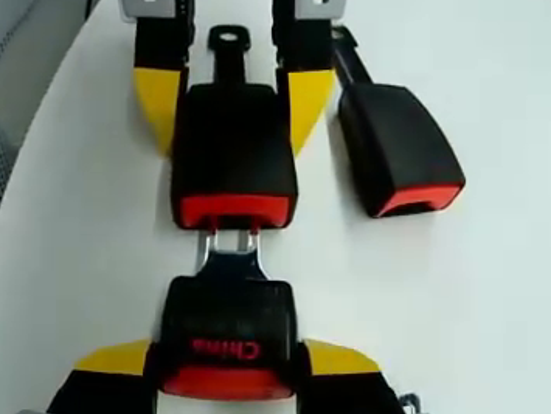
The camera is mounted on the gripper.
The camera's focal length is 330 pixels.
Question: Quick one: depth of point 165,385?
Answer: 98 mm

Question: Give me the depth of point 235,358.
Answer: 102 mm

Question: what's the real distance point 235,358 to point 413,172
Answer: 110 mm

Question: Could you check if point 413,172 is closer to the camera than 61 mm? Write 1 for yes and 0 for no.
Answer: 0

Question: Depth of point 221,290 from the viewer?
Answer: 118 mm

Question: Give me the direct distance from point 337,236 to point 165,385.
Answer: 102 mm

